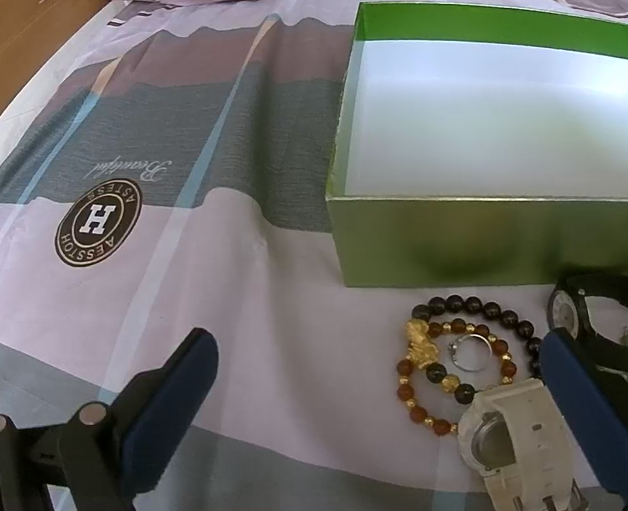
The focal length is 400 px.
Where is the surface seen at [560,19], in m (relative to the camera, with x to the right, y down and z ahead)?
(0.188, -0.185, 0.229)

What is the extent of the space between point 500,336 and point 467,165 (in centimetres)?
11.9

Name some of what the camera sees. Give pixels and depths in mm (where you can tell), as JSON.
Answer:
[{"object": "beaded bracelets", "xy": [439, 373]}, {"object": "white watch", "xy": [521, 455], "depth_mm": 105}, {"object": "small ring", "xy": [472, 351]}]

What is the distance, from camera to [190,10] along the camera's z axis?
48.6 centimetres

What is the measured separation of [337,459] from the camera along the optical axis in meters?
0.17

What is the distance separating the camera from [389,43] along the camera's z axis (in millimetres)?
282

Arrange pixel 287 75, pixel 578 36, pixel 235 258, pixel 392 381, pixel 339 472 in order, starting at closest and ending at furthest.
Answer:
1. pixel 339 472
2. pixel 392 381
3. pixel 235 258
4. pixel 578 36
5. pixel 287 75

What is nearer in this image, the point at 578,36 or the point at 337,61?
the point at 578,36

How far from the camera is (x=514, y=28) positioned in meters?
0.25

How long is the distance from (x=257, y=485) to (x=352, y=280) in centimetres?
11.3

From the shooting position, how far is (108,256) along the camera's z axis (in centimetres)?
25.3

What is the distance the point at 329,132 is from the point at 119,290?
184 mm

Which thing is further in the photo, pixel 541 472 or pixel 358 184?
pixel 358 184

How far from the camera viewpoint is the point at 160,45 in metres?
0.41

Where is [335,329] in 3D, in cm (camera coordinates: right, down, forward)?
(1.0, 3.8, 20.1)

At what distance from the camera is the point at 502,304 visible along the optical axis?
0.625 feet

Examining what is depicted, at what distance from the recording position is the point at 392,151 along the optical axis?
0.26 meters

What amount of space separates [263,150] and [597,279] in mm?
231
